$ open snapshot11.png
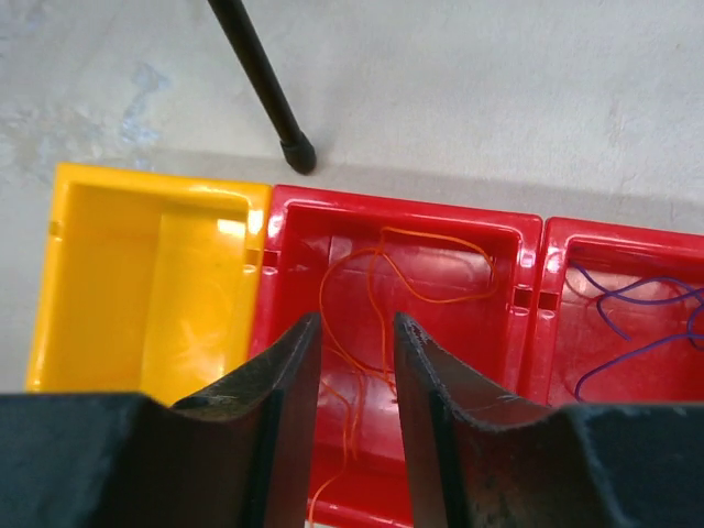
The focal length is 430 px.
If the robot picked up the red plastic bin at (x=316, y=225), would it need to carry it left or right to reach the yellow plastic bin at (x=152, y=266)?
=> left
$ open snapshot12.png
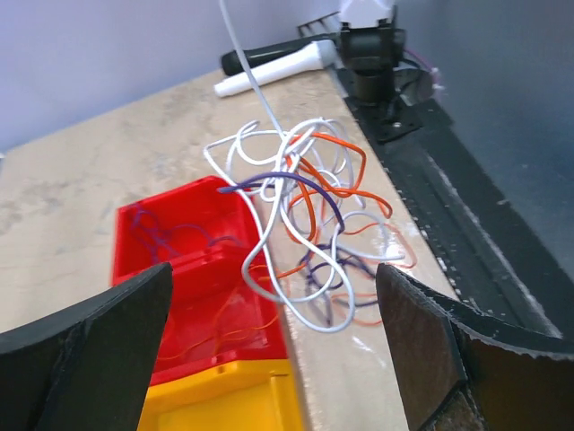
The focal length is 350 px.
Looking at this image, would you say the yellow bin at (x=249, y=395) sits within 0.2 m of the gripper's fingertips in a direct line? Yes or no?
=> no
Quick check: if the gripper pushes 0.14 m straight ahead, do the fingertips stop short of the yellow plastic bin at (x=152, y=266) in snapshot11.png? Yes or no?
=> no
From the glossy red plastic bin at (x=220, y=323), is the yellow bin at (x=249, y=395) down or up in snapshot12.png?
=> down
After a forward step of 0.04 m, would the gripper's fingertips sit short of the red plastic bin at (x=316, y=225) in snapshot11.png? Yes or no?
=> yes
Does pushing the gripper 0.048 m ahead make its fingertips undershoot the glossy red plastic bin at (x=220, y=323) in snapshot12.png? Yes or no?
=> yes
